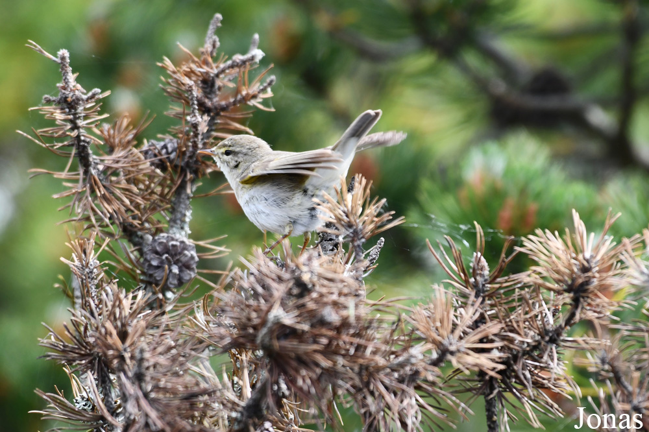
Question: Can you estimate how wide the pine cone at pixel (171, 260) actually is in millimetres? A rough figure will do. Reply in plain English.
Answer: Something like 26 mm.

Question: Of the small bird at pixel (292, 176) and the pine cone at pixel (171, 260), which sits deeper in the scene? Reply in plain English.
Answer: The farther one is the small bird.

